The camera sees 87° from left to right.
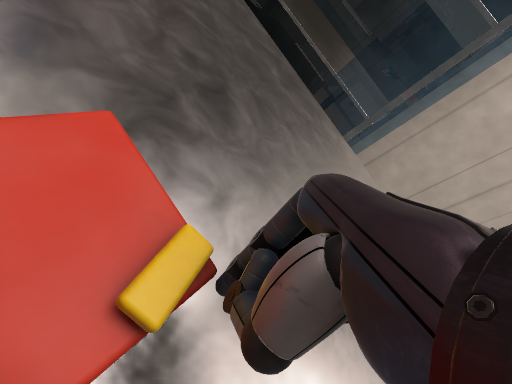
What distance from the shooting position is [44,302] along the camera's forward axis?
93 mm

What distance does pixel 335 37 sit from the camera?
5.681 ft

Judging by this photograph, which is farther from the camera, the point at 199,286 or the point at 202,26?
the point at 202,26

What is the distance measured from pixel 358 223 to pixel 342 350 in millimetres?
255

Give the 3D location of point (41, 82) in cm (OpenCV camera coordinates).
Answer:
(-15.9, -8.1, 20.1)

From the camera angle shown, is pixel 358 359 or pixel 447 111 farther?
pixel 447 111

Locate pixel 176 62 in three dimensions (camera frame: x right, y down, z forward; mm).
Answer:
(-96, -157, 329)

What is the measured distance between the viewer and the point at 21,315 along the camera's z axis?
8.8 cm

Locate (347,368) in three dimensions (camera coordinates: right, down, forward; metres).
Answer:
(0.088, 0.170, 0.263)

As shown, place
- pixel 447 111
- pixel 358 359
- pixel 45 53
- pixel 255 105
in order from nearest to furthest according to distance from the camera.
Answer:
pixel 45 53, pixel 358 359, pixel 255 105, pixel 447 111

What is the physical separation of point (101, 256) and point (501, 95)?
237.2cm

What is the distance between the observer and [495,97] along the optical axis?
1.741 m

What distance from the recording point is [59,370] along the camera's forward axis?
0.286ft

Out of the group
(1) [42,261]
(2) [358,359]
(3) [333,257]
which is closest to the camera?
(3) [333,257]

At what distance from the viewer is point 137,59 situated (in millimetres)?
285

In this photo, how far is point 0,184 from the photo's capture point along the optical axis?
10.1 centimetres

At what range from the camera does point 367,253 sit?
0.063 metres

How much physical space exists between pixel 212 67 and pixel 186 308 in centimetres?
32.0

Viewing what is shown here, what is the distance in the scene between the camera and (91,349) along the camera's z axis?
0.095 m

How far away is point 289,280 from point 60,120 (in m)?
0.129

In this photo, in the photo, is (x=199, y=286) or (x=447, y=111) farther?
(x=447, y=111)

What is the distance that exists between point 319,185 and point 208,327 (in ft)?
0.472

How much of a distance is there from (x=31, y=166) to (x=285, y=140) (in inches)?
13.51
